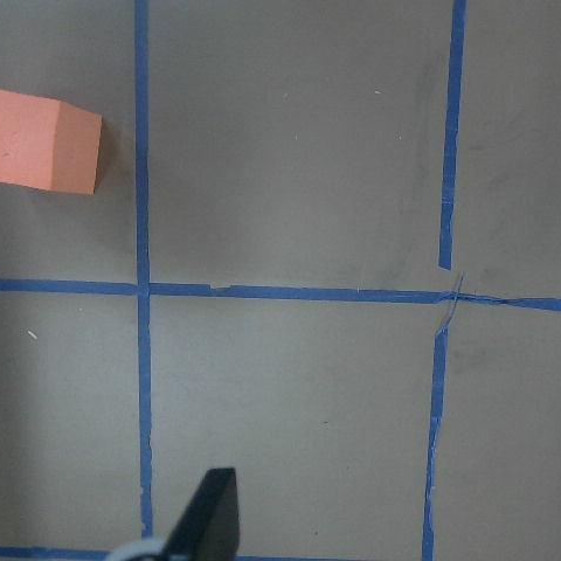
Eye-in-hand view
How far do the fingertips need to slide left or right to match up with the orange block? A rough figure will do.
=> Left 23 cm.
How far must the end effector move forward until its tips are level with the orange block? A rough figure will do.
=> 22 cm.
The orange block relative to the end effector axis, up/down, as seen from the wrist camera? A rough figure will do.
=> Up 13 cm.
